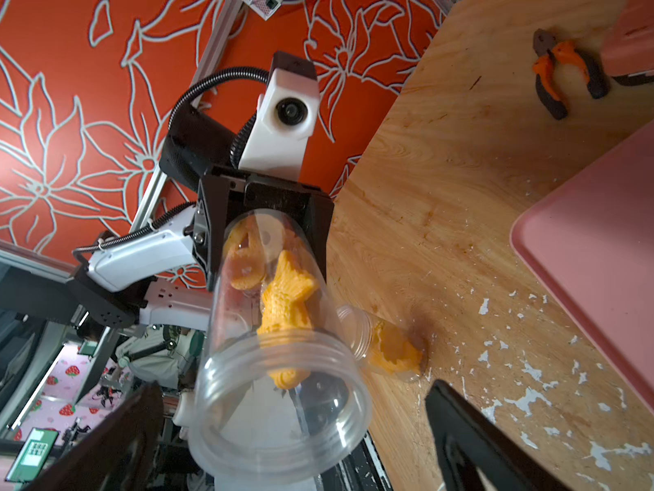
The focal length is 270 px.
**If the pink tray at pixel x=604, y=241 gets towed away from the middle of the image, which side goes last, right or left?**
left

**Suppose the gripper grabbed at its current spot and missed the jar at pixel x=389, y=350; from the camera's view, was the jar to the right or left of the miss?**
right

